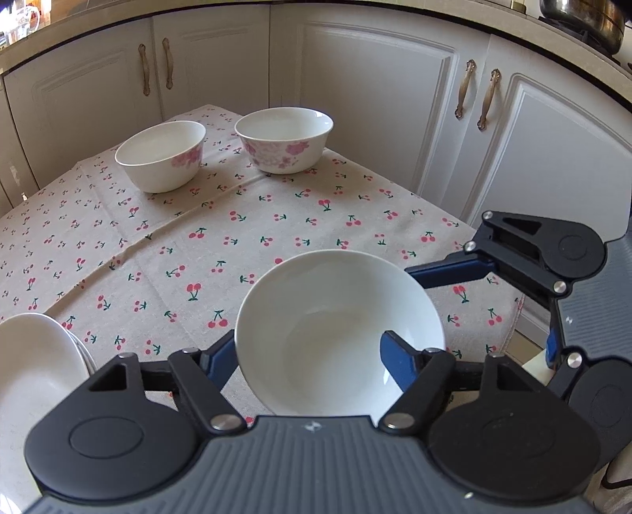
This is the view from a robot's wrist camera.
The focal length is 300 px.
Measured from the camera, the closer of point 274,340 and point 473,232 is point 274,340.
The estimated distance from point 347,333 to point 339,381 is 32 millimeters.
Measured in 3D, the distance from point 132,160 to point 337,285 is 295 millimeters.
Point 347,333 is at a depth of 177 millimeters.
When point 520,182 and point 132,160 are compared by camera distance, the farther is point 520,182.
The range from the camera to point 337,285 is 181 millimeters.
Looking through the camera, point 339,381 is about 157 millimeters away.
